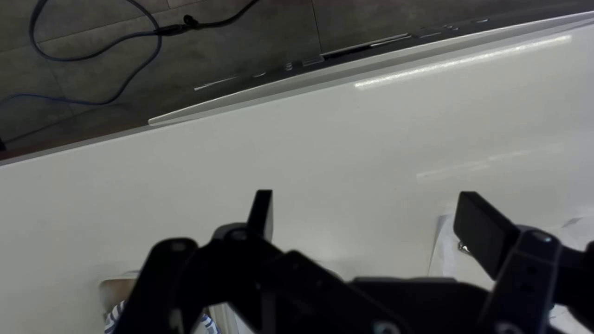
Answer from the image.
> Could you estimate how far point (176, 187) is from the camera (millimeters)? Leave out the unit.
403
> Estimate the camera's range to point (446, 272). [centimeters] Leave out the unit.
46
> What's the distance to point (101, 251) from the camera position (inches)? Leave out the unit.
17
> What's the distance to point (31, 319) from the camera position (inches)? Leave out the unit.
19
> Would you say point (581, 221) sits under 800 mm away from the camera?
yes
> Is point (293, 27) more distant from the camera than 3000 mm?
no
